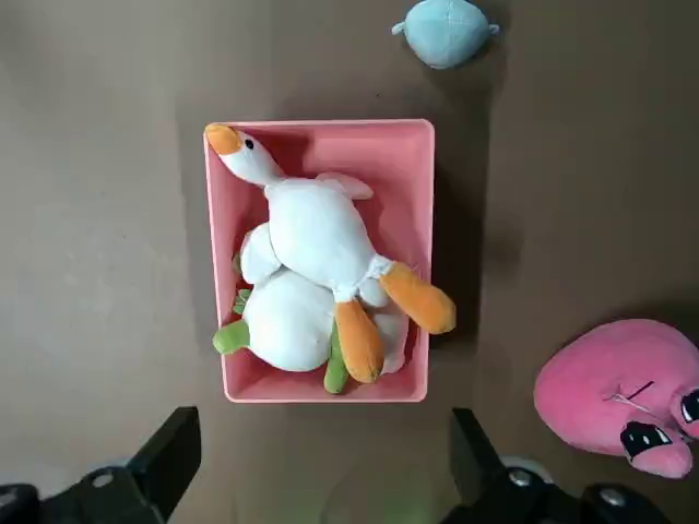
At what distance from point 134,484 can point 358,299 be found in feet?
1.198

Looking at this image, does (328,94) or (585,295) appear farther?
(585,295)

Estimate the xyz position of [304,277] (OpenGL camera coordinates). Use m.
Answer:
(-0.054, -0.016, -0.487)

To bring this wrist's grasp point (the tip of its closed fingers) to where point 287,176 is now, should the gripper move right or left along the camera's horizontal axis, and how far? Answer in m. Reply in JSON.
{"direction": "left", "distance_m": 0.071}

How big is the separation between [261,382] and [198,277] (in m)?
0.168

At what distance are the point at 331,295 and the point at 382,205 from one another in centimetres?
14.4

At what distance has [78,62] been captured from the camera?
0.522 meters

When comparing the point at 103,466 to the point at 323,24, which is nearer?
the point at 323,24

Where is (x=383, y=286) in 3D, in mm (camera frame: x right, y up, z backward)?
(35, -24, -449)

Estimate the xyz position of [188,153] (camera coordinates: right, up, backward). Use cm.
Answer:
(-21.0, 14.3, -54.3)

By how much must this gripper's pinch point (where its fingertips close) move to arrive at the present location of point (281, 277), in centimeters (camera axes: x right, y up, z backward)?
(-7.2, 3.8, -33.5)

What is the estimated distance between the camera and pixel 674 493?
0.631 m

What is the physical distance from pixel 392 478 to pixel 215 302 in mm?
373

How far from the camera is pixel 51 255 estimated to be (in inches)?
22.66

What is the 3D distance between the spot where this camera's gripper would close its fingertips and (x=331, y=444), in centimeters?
52.0

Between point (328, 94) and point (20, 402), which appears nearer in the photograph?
point (328, 94)

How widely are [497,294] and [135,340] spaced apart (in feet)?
1.674

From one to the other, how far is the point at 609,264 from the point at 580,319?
3.26 inches

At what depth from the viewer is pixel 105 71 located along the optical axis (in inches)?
20.62

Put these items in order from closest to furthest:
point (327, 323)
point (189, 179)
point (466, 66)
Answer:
1. point (327, 323)
2. point (466, 66)
3. point (189, 179)

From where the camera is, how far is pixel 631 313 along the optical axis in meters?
0.575

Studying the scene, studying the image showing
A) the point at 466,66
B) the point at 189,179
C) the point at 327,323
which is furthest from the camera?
the point at 189,179

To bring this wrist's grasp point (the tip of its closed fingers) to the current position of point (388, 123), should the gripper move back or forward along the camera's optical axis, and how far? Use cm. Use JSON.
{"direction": "forward", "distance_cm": 28.4}

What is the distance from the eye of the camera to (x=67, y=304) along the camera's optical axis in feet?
1.935

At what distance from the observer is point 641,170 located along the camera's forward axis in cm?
53.4

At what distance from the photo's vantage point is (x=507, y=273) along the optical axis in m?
0.567

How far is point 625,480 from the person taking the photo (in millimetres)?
629
